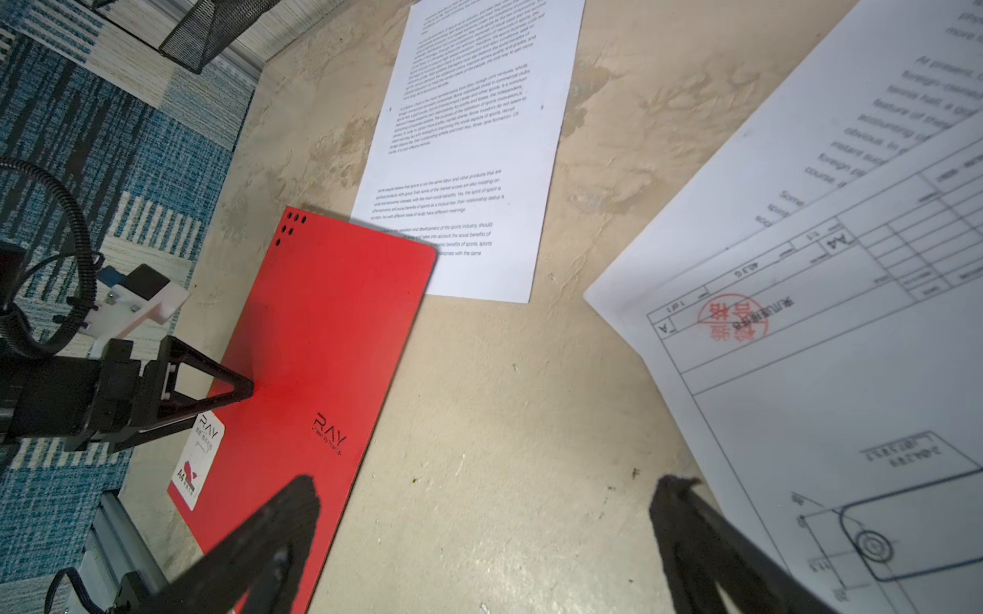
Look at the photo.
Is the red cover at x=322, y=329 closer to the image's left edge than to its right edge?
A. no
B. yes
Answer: B.
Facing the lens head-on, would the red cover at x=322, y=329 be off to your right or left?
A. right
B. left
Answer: A.
